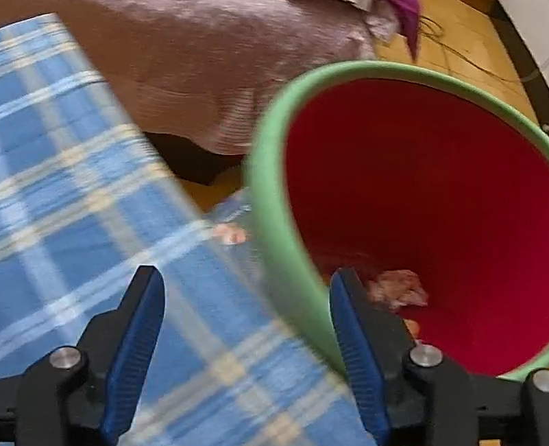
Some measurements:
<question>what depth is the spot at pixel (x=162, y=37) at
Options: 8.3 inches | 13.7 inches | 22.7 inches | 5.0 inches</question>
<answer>22.7 inches</answer>
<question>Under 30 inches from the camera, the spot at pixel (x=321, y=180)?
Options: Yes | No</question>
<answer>Yes</answer>
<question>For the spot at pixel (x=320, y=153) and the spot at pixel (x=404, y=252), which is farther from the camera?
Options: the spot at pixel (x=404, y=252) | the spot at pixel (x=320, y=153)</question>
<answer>the spot at pixel (x=404, y=252)</answer>
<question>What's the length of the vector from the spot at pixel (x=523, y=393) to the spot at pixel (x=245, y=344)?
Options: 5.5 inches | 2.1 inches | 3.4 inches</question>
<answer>5.5 inches</answer>
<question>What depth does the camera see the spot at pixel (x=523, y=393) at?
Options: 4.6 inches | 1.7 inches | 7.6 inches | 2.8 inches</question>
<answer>2.8 inches</answer>
